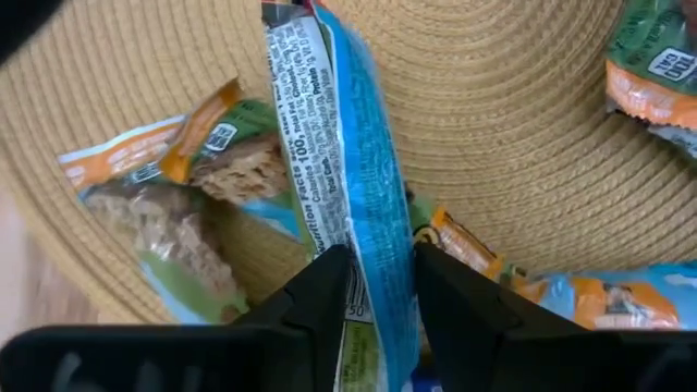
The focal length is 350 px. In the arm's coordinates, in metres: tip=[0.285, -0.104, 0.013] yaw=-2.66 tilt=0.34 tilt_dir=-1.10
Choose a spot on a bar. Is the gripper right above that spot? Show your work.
Bar: pixel (354, 185)
Where the gripper would land: (384, 260)
Error right in the image ≈ -0.009 m
Error up in the image ≈ 0.024 m
Image right, in the arm's axes = (cos(yaw), sin(yaw)) = (cos(-2.66), sin(-2.66)) = (-0.886, -0.463)
Image up, in the arm's axes = (-sin(yaw), cos(yaw)) = (0.463, -0.886)
Move = error right × image right + error up × image up = -0.009 × (-0.886, -0.463) + 0.024 × (0.463, -0.886) = (0.019, -0.017) m
Target = tip + move = (0.285, -0.104) + (0.019, -0.017) = (0.304, -0.121) m
Length of the move = √(0.019² + (-0.017)²) = 0.025 m
Lined up (within 0.02 m)? 0.025 ≥ 0.02, so no
